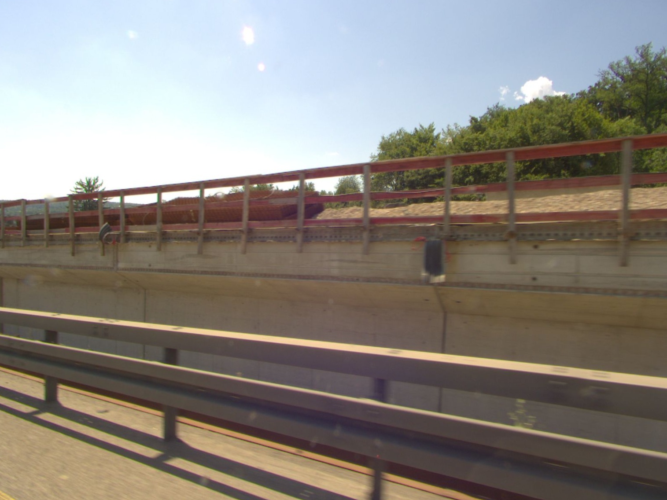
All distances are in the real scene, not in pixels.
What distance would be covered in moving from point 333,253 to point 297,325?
273 centimetres

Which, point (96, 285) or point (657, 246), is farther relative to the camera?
point (96, 285)

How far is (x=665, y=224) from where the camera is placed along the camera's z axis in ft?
22.5

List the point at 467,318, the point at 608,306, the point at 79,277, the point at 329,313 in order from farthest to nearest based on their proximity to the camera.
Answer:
the point at 79,277 → the point at 329,313 → the point at 467,318 → the point at 608,306

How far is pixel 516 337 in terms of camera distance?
8.82 metres

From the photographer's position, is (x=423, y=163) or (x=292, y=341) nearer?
(x=423, y=163)

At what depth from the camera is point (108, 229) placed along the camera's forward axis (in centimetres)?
1264

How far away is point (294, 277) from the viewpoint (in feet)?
33.0

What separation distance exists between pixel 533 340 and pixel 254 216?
741cm

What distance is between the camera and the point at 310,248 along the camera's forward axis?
32.4ft

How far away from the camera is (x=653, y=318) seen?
740 centimetres

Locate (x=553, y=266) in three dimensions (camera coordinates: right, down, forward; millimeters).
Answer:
(3746, 285, 7547)

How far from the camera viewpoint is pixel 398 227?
8.82 metres

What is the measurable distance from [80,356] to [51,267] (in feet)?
11.6

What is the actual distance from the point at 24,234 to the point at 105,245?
15.9ft

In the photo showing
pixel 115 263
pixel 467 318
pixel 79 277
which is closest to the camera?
pixel 467 318

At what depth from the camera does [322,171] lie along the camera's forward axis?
9635mm

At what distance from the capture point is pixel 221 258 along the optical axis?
11141 mm

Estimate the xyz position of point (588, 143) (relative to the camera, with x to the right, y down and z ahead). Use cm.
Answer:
(408, -165, 716)

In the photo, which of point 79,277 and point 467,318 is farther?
point 79,277

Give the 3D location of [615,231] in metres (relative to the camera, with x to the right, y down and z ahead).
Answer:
(4.53, -0.28, 7.16)

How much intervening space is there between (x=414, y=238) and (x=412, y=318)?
6.82ft

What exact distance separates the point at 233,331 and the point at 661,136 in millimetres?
10444
